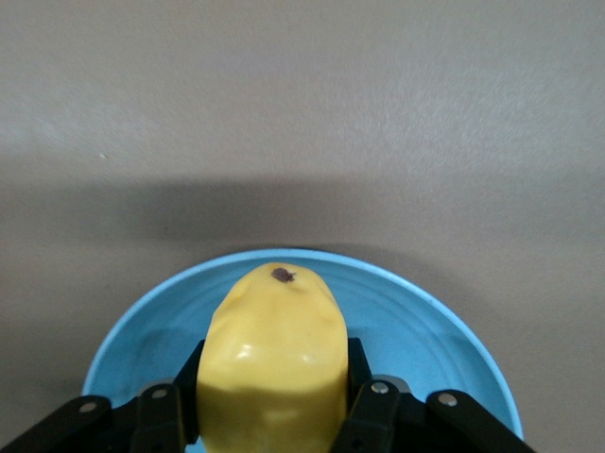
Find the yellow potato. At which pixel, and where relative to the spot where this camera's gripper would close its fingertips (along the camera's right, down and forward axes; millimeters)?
(274, 344), offset (1, -23, -48)

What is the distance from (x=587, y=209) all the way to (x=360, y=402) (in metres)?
0.13

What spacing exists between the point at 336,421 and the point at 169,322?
0.282ft

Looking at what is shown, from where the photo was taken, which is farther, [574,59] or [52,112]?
[52,112]

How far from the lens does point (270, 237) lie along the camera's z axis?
0.546ft

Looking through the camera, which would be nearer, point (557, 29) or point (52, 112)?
point (557, 29)

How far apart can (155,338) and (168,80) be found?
11.5 cm

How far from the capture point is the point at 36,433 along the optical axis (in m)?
0.10

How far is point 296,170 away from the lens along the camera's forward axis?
16.1 centimetres

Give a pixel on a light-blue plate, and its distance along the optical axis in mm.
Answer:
(430,330), 152 mm

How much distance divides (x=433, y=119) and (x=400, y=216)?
0.04 m

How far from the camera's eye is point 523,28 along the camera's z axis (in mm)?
145

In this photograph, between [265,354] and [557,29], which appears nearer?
[265,354]

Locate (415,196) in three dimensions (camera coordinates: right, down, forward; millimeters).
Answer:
(48, -14, 158)

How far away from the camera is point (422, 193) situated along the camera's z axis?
0.518 feet

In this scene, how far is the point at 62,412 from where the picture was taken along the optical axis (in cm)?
10.4

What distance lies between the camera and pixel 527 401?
0.552 feet

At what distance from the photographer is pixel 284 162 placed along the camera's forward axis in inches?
6.33

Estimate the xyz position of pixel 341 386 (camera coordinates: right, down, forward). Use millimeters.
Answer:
(12, 52, 120)
